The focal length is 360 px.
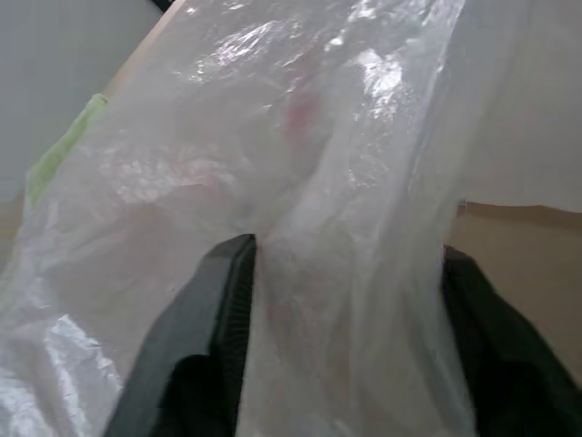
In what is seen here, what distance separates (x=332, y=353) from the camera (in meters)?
0.08

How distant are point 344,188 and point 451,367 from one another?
0.153 ft

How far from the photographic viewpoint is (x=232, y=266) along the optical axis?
0.248 feet

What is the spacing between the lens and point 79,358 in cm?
12.0

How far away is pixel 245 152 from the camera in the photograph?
121mm

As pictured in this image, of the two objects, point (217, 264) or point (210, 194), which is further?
point (210, 194)

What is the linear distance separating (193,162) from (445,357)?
9.9cm

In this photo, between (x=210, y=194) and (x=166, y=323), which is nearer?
(x=166, y=323)

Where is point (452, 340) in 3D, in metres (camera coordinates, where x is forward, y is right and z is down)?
(0.073, 0.033, 0.025)

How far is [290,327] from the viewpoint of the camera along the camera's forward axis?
3.57 inches

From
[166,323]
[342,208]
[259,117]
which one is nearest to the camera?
[166,323]

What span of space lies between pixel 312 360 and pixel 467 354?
0.113ft

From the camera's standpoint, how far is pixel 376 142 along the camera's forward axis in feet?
0.29

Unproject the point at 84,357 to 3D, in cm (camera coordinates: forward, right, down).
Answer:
(12.0, -7.0, 4.7)

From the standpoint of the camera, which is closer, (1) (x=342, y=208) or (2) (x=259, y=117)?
(1) (x=342, y=208)

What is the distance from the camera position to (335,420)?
79 millimetres

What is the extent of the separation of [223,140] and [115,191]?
0.157ft

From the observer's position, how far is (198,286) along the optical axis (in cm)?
7.1

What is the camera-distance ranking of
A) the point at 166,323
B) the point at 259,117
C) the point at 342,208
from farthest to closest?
the point at 259,117, the point at 342,208, the point at 166,323

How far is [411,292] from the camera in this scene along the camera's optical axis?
0.256 ft

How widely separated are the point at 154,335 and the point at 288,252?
0.04 m

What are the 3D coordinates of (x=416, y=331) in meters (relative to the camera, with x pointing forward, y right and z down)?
(0.076, 0.027, 0.024)

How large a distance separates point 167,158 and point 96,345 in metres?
0.07
